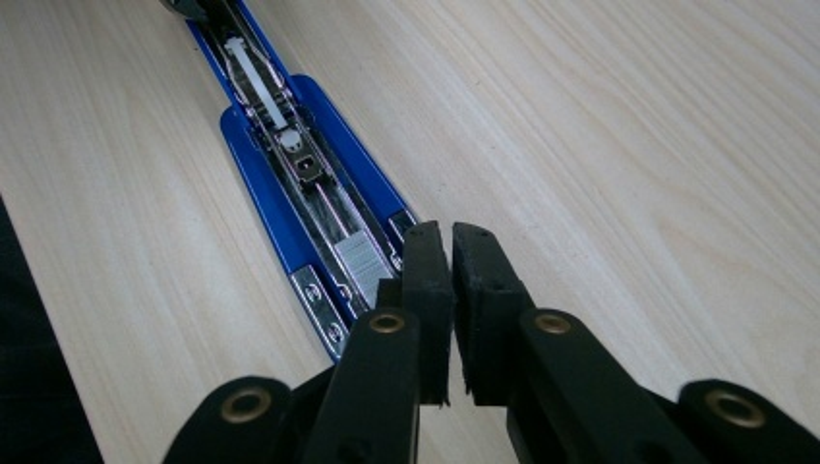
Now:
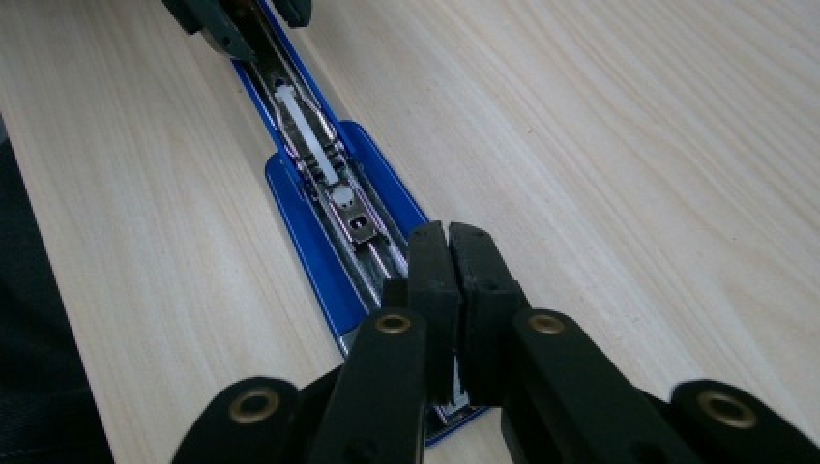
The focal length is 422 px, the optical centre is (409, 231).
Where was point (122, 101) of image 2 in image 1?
[78, 61]
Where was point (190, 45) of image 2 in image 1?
[144, 4]
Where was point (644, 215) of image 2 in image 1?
[585, 159]
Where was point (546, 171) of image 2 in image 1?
[492, 120]
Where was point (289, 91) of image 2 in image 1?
[238, 43]
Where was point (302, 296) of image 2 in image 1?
[259, 242]
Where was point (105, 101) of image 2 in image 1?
[60, 61]
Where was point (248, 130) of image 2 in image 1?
[204, 87]
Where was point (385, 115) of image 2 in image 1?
[338, 70]
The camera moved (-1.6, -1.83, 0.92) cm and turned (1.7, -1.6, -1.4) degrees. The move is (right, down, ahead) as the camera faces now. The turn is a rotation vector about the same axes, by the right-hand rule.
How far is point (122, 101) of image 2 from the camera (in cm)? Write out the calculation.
Same point in image 1: (78, 61)
Lens distortion: small
Corrected for the turn = (78, 61) rotated by (-1.7, 1.6, 1.4) degrees = (104, 71)
Shift in y = 71 - 101 = -30 px
Pixels from centre = 71 - 231 = -160 px
Depth = (focal length * move down - pixels from centre * move ahead) / shift = (422 * (-1.83) - (-160) * 0.92) / (-30) = (-772.26 - (-147.2)) / (-30) = -625.06 / (-30) = 20.8 cm
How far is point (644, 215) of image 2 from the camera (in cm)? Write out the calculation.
Same point in image 1: (585, 159)
Lens distortion: small
Corrected for the turn = (585, 159) rotated by (-1.7, 1.6, 1.4) degrees = (600, 176)
Shift in x = 600 - 644 = -44 px
Pixels from centre = 600 - 409 = 191 px
Depth = (focal length * move right - pixels from centre * move ahead) / shift = (422 * (-1.6) - 191 * 0.92) / (-44) = (-675.2 - 175.72) / (-44) = -850.92 / (-44) = 19.3 cm
